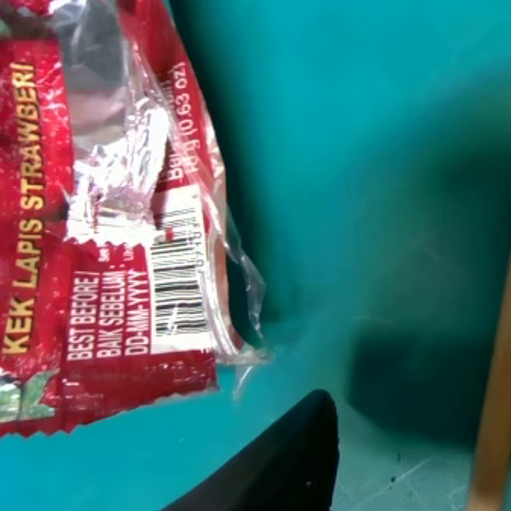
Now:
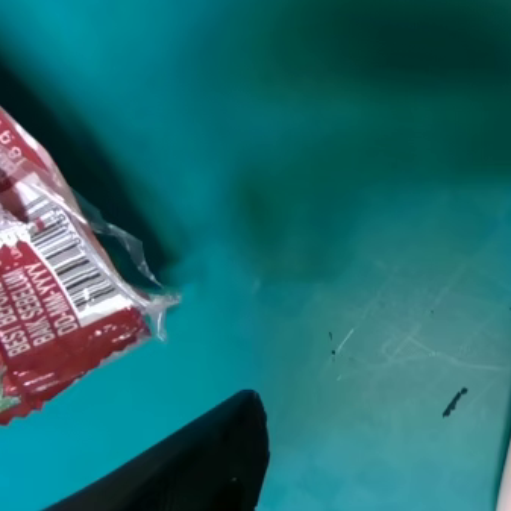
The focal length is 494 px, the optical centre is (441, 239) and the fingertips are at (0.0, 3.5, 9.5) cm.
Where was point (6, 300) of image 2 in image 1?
[94, 299]
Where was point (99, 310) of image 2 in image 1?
[176, 342]
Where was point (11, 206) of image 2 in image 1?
[155, 209]
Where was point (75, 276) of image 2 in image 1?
[171, 298]
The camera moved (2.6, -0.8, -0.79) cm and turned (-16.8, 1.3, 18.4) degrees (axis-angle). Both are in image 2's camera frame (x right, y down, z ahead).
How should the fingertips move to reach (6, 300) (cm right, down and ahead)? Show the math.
Match in image 1: (94, 299)
Lens distortion: small
With the camera's turn undone = (94, 299) rotated by (16.8, -1.3, -18.4) degrees = (100, 264)
Parallax in x = 100 - 6 = 94 px
Pixels from centre = 100 - 441 = -341 px
Depth = (focal length × move right - pixels from centre × move ahead) / parallax = (494 × 2.6 - (-341) × (-0.79)) / 94 = (1284.4 - 269.39) / 94 = 1015.01 / 94 = 10.8 cm
Right of the camera = (x - centre x) × depth / focal length = (6 - 441) × 10.8 / 494 = -9.5 cm
Down from the camera = (y - centre y) × depth / focal length = (300 - 239) × 10.8 / 494 = 1.3 cm
From the fingertips = (right, down, depth) - fingertips = (-9.5, 1.3, 10.8) - (0.0, 3.5, 9.5) = (-9.5, -2.2, 1.3) cm
Would the fingertips close on that exact spot? no
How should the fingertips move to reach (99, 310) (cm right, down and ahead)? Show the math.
Match in image 1: (176, 342)
Lens distortion: small
With the camera's turn undone = (176, 342) rotated by (16.8, -1.3, -18.4) degrees = (195, 276)
Parallax in x = 195 - 99 = 96 px
Pixels from centre = 195 - 441 = -246 px
Depth = (focal length × move right - pixels from centre × move ahead) / parallax = (494 × 2.6 - (-246) × (-0.79)) / 96 = (1284.4 - 194.34) / 96 = 1090.06 / 96 = 11.4 cm
Right of the camera = (x - centre x) × depth / focal length = (99 - 441) × 11.4 / 494 = -7.9 cm
Down from the camera = (y - centre y) × depth / focal length = (310 - 239) × 11.4 / 494 = 1.6 cm
From the fingertips = (right, down, depth) - fingertips = (-7.9, 1.6, 11.4) - (0.0, 3.5, 9.5) = (-7.9, -1.9, 1.9) cm
Would the fingertips close on that exact spot? no
